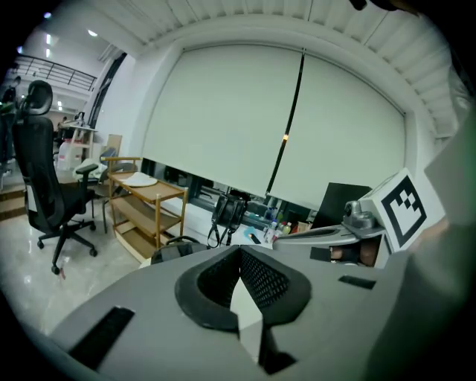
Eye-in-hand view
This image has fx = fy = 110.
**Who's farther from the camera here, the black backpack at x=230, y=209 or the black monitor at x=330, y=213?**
black backpack

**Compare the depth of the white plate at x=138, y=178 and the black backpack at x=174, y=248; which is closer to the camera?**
black backpack

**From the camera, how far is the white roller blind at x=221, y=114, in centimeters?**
95.8

